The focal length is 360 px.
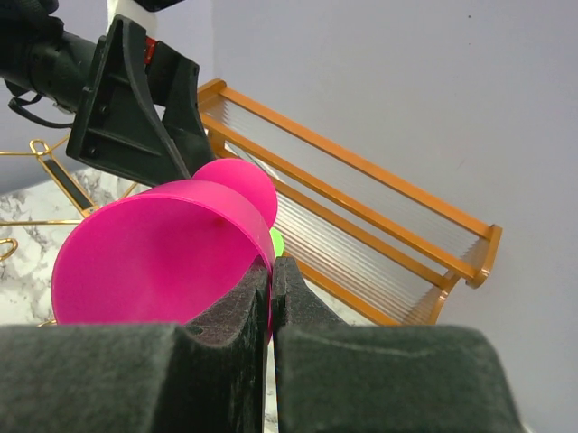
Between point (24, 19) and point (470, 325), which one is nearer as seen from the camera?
point (24, 19)

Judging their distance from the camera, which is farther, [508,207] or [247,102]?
[247,102]

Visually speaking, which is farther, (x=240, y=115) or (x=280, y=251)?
(x=240, y=115)

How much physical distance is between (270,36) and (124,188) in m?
0.460

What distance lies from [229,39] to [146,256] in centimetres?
79.3

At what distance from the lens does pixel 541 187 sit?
0.448 meters

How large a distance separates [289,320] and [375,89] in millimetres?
570

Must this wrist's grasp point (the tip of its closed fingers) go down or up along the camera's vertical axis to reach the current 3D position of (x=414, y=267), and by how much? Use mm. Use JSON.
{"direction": "down", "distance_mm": 64}

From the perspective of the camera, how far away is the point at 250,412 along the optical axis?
70mm

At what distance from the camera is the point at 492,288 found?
22.21 inches

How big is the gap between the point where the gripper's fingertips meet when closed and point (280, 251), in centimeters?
27.0

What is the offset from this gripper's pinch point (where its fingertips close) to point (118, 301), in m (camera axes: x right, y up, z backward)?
(-0.068, -0.018, -0.005)

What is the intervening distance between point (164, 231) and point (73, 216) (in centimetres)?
69.1

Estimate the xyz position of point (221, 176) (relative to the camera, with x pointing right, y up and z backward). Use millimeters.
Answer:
(-53, 32, -273)

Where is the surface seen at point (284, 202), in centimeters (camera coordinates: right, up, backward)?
(-1.1, 2.9, -65.5)

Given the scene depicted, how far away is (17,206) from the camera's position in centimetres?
72.8

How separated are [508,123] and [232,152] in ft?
1.527

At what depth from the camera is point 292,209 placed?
2.132 ft

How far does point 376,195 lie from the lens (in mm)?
602

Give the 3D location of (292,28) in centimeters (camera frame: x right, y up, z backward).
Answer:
(0.3, 35.6, -66.2)

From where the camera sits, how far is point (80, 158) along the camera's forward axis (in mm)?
243

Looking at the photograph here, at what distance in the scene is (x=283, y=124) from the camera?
561 mm

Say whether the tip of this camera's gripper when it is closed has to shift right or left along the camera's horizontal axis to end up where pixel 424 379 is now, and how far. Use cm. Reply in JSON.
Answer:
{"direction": "right", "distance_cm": 1.9}

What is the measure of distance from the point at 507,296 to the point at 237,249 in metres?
0.531

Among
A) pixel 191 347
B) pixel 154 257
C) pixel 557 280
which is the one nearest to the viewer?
pixel 191 347

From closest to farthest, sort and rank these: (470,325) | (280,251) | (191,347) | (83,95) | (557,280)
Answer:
(191,347) < (83,95) < (280,251) < (557,280) < (470,325)

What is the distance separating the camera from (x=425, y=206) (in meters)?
0.504
